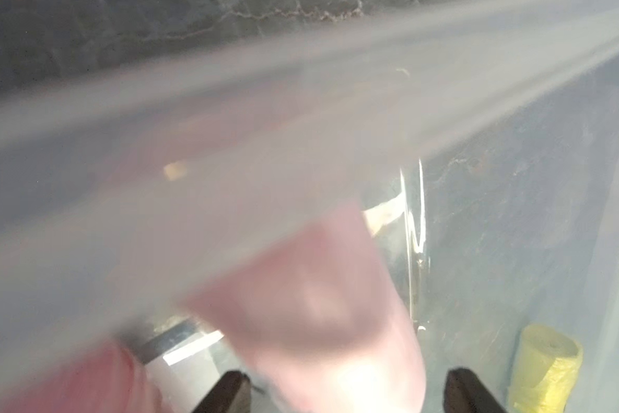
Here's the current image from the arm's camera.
Estimate how much forward motion is left before the fingertips draw even with the yellow roll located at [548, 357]. Round it. -> 16cm.
Can you confirm the yellow roll lies to the right of the end effector? Write 1 for yes and 0 for no. -> 1
